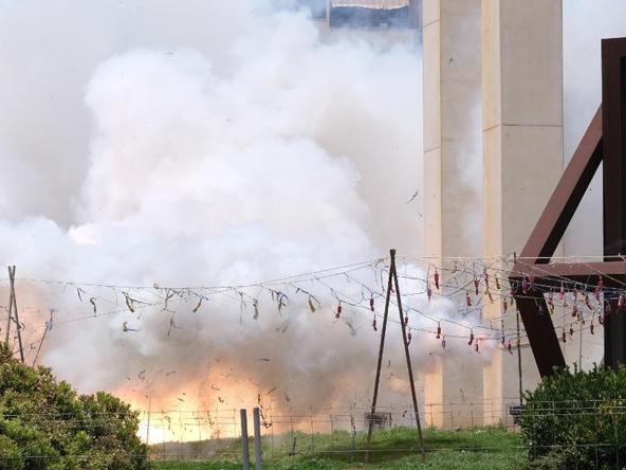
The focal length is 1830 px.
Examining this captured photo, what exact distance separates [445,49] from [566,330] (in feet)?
18.7

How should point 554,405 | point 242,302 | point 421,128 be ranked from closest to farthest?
point 554,405, point 242,302, point 421,128

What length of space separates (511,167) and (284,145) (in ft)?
27.0

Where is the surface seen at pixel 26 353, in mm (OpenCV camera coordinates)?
(-4988, 2057, 32003)

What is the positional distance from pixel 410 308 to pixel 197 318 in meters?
4.07

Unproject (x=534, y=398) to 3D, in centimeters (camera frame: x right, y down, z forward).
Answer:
(176, 130, 1451)

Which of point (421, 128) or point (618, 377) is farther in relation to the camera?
point (421, 128)

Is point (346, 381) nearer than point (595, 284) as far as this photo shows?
No

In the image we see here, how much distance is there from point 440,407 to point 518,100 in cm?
540

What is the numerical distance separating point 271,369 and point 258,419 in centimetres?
2221

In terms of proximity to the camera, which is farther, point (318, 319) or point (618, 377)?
point (318, 319)

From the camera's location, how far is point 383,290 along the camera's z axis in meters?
32.1

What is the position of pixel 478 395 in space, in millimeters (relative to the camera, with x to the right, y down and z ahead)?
(2901, 2807, 32031)

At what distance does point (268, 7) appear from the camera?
5723 centimetres

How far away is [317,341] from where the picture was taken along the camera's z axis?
31719mm

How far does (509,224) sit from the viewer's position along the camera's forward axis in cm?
3022

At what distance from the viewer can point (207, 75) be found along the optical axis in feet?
136

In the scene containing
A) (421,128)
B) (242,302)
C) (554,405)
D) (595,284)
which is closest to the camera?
(554,405)

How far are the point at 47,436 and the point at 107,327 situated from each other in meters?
16.2

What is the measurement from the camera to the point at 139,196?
1464 inches

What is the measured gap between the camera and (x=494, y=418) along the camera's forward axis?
30.4 metres

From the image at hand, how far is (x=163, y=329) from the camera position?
31.3 meters

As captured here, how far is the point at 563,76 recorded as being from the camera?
3186cm
